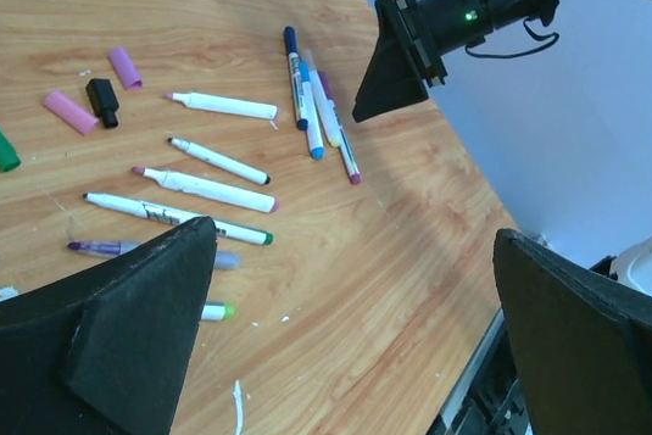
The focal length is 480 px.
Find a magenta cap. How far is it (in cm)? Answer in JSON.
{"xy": [129, 74], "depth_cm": 33.8}
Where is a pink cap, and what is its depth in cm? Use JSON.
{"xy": [59, 104], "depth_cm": 28.8}
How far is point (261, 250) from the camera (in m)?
0.352
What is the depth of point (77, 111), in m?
0.292
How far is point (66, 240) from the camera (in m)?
0.259
